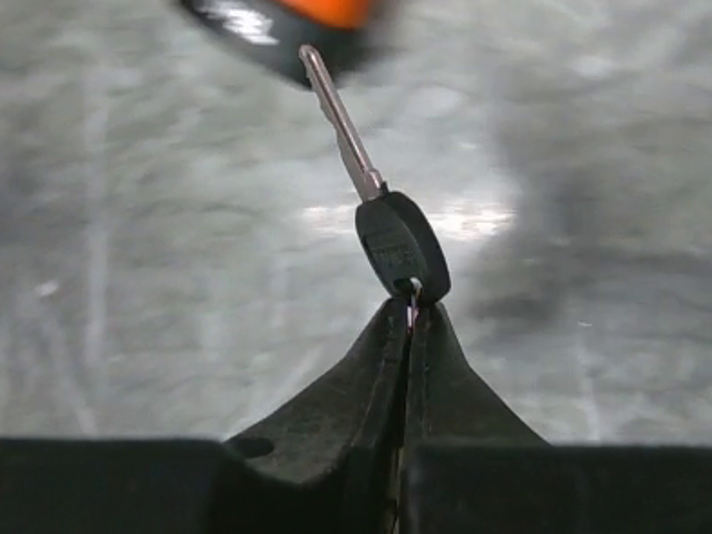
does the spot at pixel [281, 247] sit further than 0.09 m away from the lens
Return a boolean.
True
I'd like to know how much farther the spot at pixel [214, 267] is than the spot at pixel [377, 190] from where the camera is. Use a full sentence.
Behind the spot at pixel [377, 190], at a greater camera distance, sits the spot at pixel [214, 267], by 0.093 m.
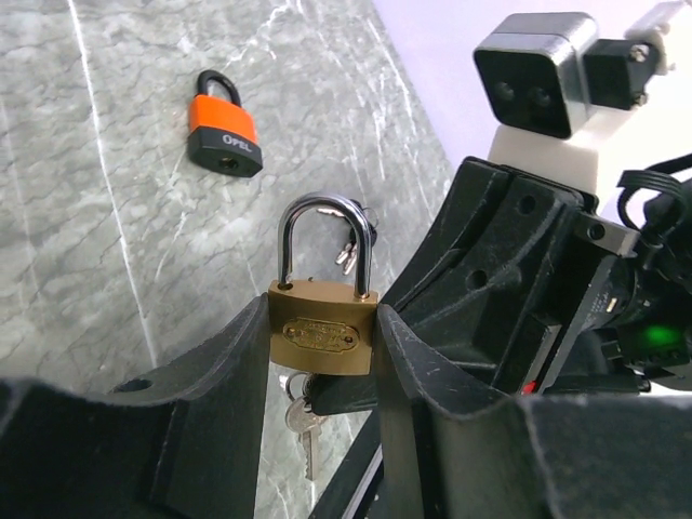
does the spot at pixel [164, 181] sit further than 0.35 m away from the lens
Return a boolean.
False
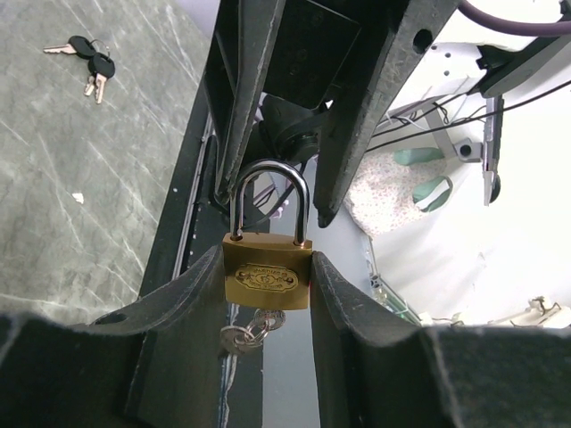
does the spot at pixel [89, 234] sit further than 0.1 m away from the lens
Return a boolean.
True
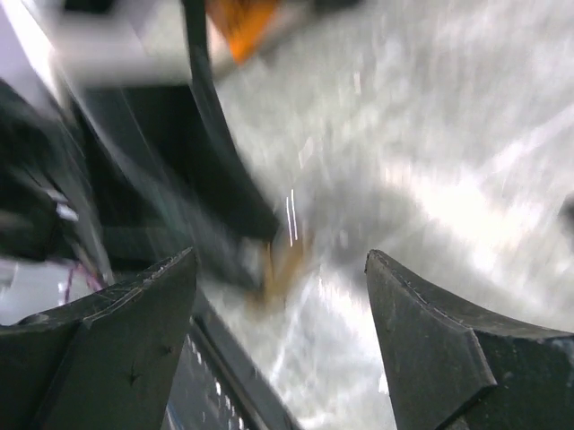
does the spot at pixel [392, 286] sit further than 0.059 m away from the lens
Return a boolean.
True
